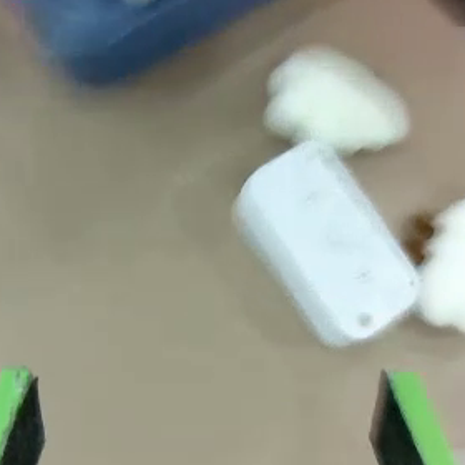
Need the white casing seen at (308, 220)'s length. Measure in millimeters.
136 mm.
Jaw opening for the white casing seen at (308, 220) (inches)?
3.2 in.
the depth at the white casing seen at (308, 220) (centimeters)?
39.5 cm.
